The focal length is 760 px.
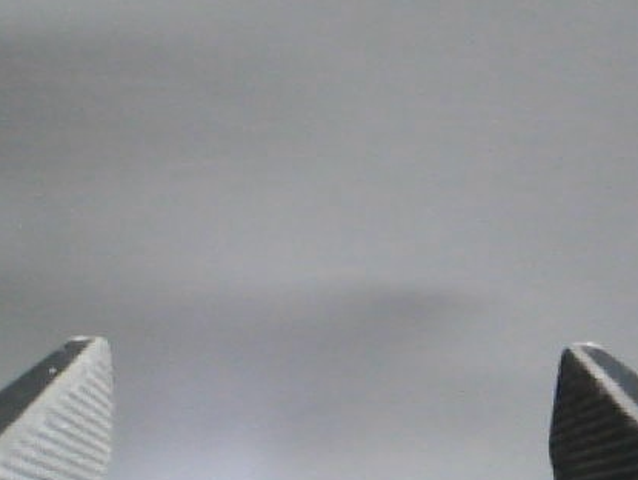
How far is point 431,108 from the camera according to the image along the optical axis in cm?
16.3

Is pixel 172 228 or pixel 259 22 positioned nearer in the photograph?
pixel 259 22

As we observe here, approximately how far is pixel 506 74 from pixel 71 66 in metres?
0.093

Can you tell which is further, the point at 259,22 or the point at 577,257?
the point at 577,257

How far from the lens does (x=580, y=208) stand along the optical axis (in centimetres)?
17.9

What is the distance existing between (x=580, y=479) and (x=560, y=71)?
88mm

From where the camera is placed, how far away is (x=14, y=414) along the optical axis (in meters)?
0.092

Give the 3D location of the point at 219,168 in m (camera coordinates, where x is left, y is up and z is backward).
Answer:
(0.023, 0.016, -0.173)

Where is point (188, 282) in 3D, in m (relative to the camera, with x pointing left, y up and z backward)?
(0.038, -0.012, -0.225)

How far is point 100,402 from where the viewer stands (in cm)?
11.3

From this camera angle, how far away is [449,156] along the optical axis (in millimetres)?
172

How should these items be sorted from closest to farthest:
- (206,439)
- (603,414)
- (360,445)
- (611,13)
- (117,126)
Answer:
1. (603,414)
2. (611,13)
3. (117,126)
4. (360,445)
5. (206,439)

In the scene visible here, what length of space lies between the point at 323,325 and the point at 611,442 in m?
0.131

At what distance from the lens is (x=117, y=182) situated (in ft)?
0.607

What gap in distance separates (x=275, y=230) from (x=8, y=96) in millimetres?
68

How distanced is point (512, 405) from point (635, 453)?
0.136 meters

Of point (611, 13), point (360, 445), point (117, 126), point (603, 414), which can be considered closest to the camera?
point (603, 414)

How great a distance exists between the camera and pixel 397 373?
0.754 feet

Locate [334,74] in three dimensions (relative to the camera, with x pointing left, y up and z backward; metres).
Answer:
(-0.003, 0.035, -0.160)

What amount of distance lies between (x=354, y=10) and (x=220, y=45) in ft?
0.099

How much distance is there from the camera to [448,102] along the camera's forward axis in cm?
16.3

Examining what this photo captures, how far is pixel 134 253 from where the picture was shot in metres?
0.214
